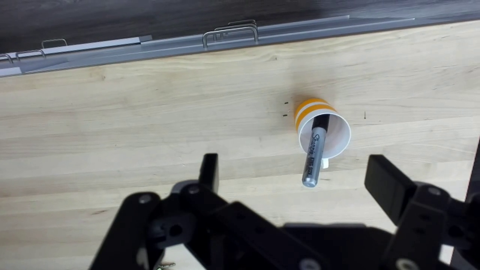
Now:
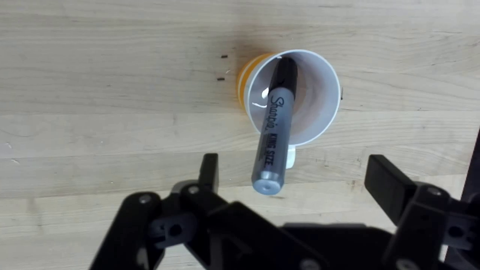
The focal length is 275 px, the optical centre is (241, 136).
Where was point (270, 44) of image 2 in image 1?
[313, 92]
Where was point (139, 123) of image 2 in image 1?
[241, 142]
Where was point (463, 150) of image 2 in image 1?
[467, 143]
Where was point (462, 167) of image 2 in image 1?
[469, 155]
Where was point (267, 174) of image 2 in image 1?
[308, 179]
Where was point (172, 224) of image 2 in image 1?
on the gripper
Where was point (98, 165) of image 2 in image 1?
[221, 165]
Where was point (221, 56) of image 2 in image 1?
[284, 103]
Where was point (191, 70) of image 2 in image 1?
[267, 112]
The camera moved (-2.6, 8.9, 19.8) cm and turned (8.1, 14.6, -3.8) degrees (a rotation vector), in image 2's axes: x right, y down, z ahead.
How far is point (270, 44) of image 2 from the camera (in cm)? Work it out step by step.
In image 1: (313, 92)
Lens distortion: small
Corrected for the turn = (313, 92) rotated by (-8.1, -14.6, 3.8) degrees = (242, 135)
Shift in y = 135 − 44 = 91 px
Pixels from centre = 135 − 136 = -1 px
Depth = (focal length × move down − pixels from centre × move ahead) / shift = (275 × 8.9 − (-1) × 19.8) / 91 = (2447.5 − (-19.8)) / 91 = 2467.3 / 91 = 27.1 cm
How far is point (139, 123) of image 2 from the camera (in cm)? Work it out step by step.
In image 1: (241, 142)
Lens distortion: small
Corrected for the turn = (241, 142) rotated by (-8.1, -14.6, 3.8) degrees = (167, 180)
Shift in y = 180 − 123 = 57 px
Pixels from centre = 180 − 136 = 44 px
Depth = (focal length × move down − pixels from centre × move ahead) / shift = (275 × 8.9 − 44 × 19.8) / 57 = (2447.5 − 871.2) / 57 = 1576.3 / 57 = 27.7 cm
